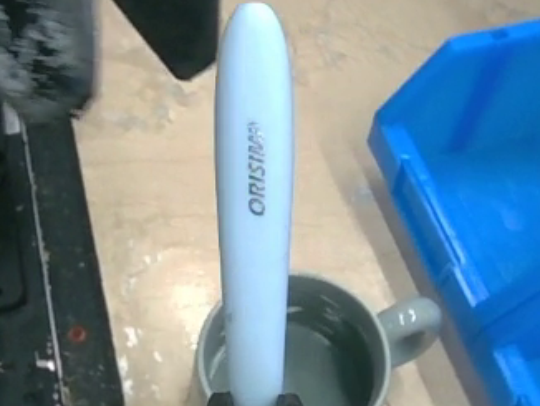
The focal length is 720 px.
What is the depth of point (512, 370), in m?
0.375
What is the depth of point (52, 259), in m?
0.454
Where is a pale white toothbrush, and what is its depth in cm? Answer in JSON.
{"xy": [255, 70], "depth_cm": 13.1}
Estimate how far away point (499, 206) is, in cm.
48.7
